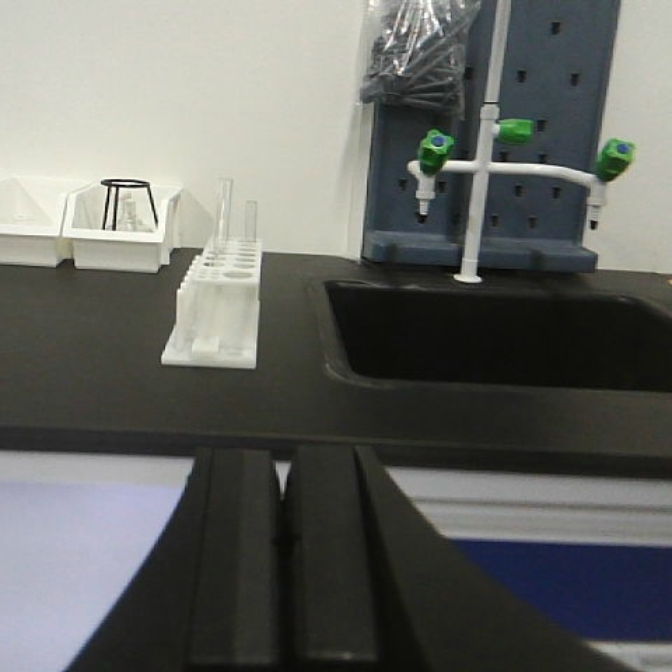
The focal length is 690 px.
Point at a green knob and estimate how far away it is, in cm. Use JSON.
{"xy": [618, 154], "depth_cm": 91.3}
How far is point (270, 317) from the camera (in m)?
0.901
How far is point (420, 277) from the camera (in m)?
1.159
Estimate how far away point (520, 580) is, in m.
0.653
